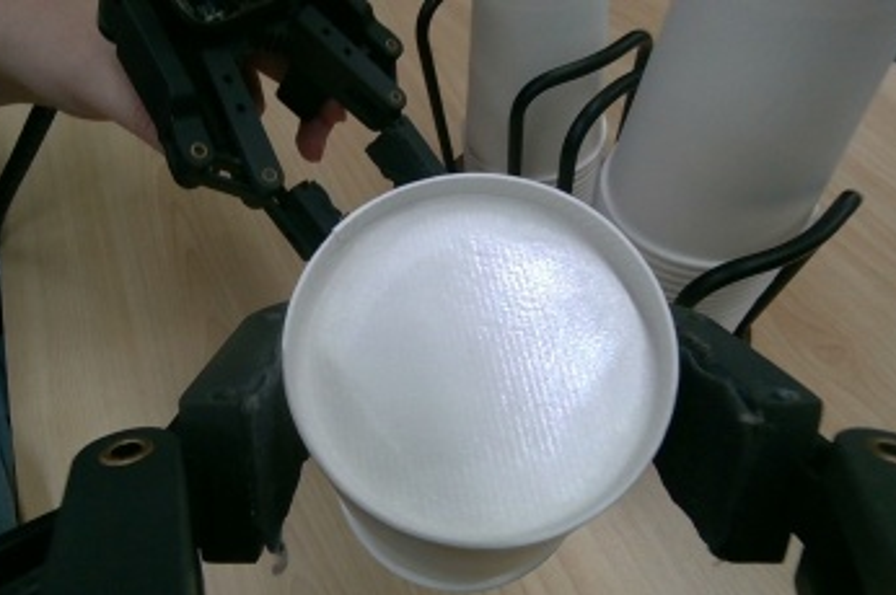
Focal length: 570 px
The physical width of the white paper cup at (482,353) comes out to 5.3 centimetres.
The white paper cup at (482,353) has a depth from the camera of 7.9 centimetres.
